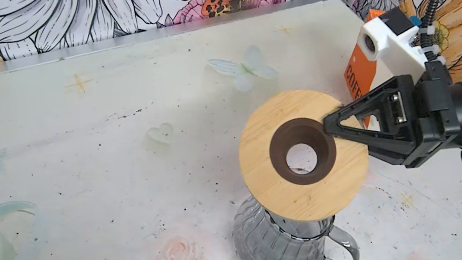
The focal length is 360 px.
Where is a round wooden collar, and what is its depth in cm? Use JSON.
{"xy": [308, 196], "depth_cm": 31.1}
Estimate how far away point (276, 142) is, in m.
0.329
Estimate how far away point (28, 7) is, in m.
0.481
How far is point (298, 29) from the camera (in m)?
0.708
